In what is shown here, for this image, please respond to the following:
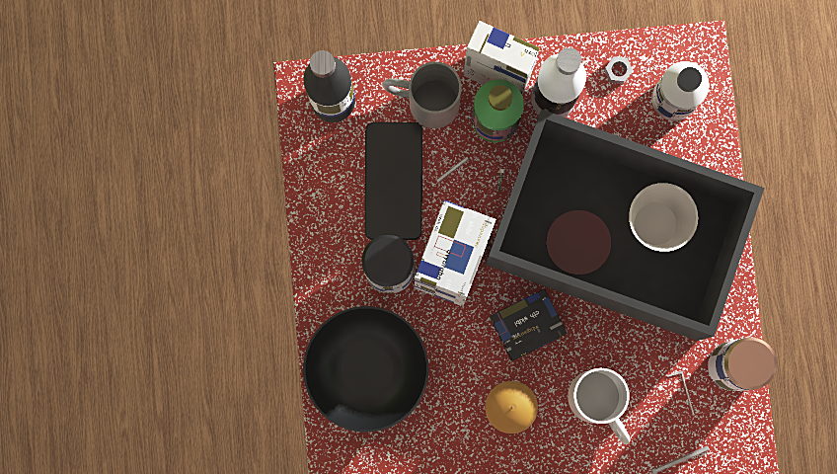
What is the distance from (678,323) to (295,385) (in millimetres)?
1170

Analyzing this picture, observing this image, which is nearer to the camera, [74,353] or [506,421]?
[506,421]

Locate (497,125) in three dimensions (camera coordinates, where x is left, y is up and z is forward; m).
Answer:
(-0.102, 0.142, 1.998)

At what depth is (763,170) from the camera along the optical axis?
3013 millimetres

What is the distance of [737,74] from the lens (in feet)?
9.95

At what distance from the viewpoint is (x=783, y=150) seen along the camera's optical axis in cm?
301.7

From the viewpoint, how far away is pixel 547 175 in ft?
6.88

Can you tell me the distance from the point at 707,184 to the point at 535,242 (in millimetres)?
239

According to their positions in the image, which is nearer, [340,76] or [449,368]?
[340,76]

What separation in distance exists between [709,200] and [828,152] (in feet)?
3.33

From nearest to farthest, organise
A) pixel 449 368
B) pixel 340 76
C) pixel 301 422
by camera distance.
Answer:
pixel 340 76 → pixel 449 368 → pixel 301 422

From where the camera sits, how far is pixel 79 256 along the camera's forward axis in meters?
3.00

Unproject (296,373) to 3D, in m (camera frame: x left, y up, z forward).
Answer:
(0.233, -0.261, 2.971)

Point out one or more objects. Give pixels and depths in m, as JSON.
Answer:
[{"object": "box", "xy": [498, 57], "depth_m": 1.948}, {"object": "mug", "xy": [430, 94], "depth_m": 2.109}]

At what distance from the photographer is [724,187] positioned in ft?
6.58

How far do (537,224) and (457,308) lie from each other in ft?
0.51

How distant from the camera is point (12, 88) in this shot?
3.04m

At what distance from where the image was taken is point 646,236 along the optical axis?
2083mm
